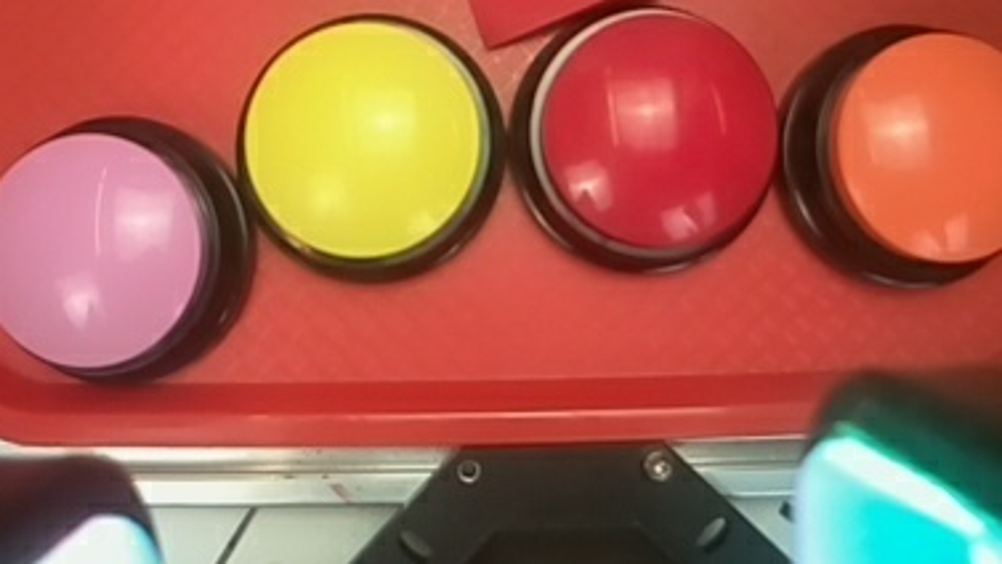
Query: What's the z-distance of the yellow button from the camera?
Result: Approx. 10.3 in.
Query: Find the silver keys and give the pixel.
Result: Not found.
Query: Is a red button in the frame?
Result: Yes.
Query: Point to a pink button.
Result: (99, 248)
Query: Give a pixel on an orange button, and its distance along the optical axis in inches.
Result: (934, 147), 10.4 in
